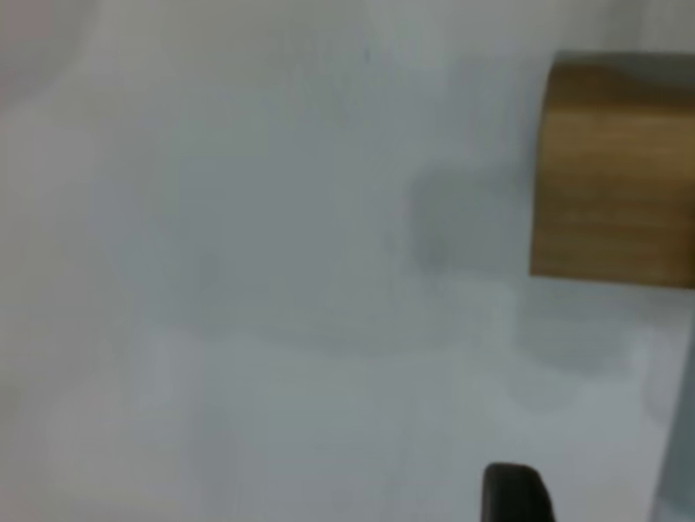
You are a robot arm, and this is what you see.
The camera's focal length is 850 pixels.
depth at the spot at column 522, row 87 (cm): 17.1
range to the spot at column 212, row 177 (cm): 19.7
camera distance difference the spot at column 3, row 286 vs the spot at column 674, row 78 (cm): 7.0
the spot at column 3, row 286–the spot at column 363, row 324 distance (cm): 9.7
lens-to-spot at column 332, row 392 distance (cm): 21.3
